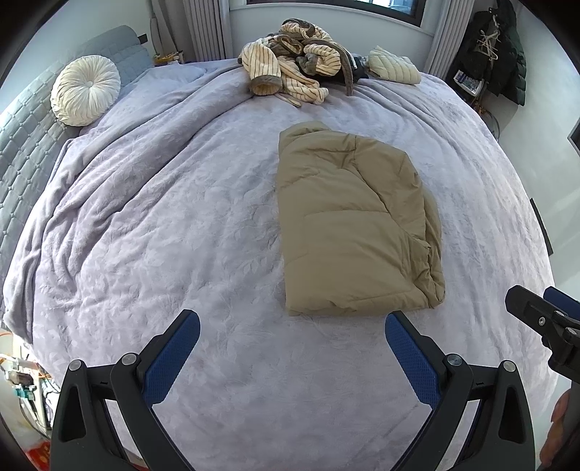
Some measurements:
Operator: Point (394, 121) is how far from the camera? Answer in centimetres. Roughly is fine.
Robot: 60
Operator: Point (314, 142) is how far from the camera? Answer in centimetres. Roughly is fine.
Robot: 35
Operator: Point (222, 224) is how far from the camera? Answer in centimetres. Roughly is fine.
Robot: 44
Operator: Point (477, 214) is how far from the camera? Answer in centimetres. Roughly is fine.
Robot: 45
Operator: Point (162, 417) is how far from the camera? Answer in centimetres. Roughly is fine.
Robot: 26
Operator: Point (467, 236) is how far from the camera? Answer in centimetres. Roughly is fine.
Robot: 42
